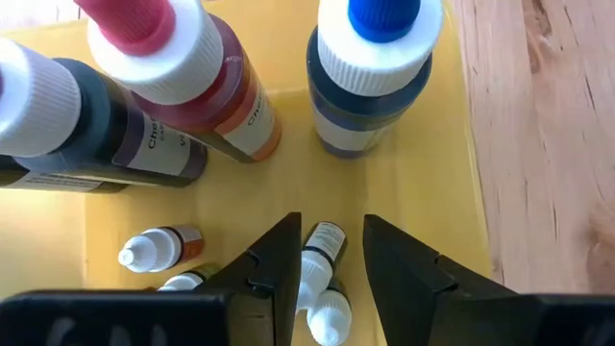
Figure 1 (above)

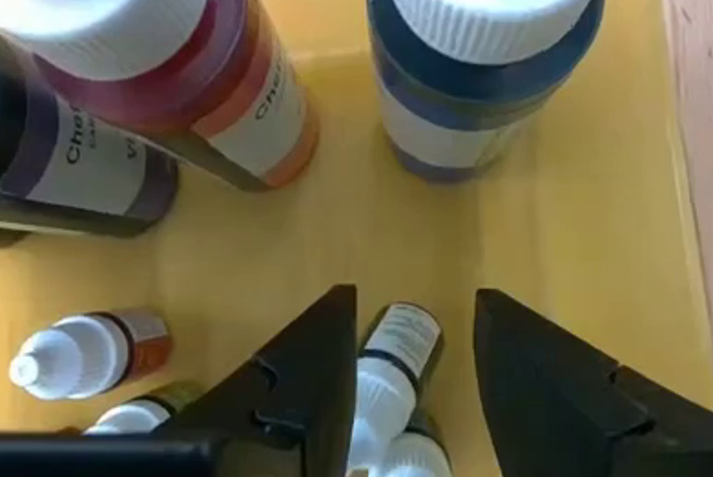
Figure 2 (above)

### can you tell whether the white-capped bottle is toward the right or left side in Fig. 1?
left

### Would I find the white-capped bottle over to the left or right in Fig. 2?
left

